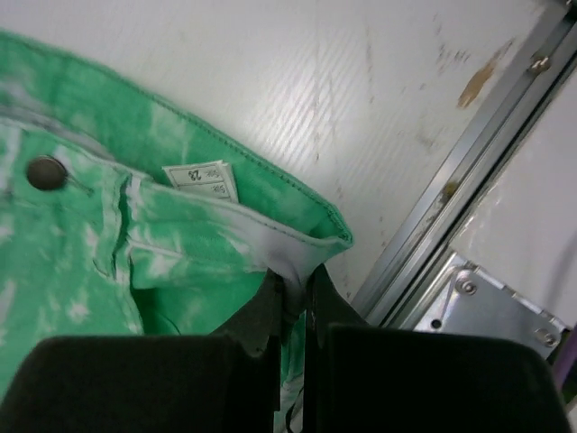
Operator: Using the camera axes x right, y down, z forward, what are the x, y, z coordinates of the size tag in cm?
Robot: [-5.0, -2.1, 19.4]
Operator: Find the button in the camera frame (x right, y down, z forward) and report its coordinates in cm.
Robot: [-13.6, -2.5, 19.3]
